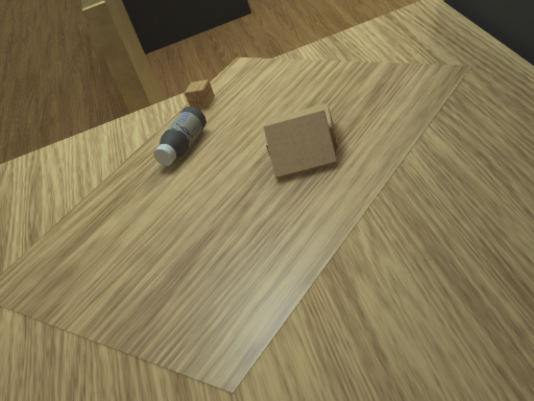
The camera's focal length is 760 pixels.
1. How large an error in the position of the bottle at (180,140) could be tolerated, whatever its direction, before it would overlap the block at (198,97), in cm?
6.0
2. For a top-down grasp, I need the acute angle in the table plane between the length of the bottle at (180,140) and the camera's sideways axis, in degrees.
67
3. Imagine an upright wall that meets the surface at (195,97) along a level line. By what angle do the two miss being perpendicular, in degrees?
89
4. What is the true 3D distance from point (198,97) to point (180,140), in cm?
13.9
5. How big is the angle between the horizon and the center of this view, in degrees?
35
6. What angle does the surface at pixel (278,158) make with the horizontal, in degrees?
43
